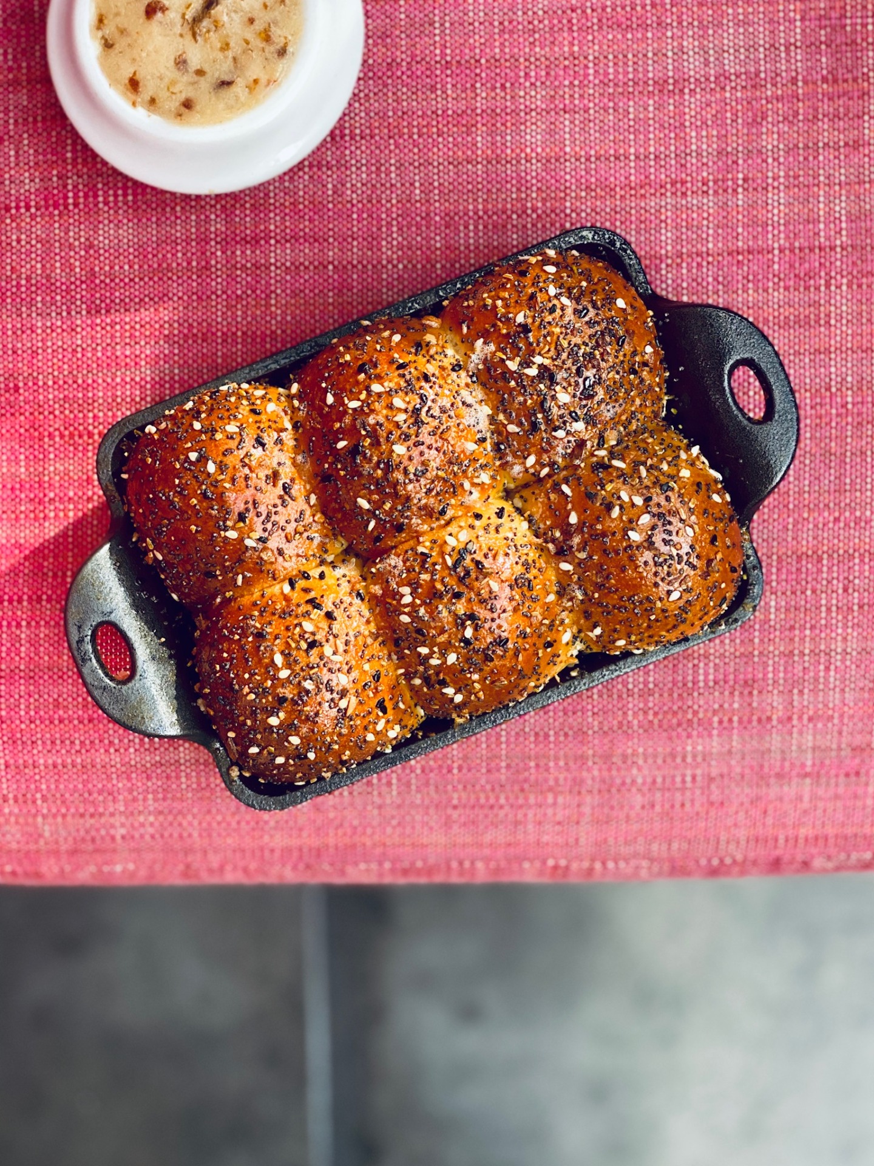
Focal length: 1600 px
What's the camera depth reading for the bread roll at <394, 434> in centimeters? 44.2
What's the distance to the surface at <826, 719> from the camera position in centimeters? 51.4
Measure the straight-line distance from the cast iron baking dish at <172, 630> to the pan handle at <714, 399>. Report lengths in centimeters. 16.8
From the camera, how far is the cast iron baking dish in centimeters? 46.0
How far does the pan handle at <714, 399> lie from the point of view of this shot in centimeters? 45.3
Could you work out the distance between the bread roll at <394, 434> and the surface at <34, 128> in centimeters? 15.7
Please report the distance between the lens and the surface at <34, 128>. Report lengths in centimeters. 49.2
